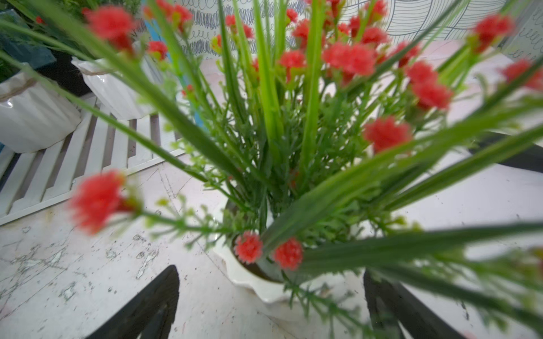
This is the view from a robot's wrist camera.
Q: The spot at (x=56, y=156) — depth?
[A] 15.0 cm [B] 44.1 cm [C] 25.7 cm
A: [C] 25.7 cm
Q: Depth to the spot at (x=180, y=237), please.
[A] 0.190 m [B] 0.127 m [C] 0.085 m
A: [A] 0.190 m
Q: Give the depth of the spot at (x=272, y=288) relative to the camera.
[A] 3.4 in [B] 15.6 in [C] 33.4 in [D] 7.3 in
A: [A] 3.4 in
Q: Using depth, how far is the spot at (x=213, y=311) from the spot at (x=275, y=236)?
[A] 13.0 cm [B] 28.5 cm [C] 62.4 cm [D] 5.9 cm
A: [A] 13.0 cm
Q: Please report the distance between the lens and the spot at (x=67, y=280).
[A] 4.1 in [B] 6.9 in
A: [B] 6.9 in
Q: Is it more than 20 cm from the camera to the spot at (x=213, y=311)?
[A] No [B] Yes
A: [A] No
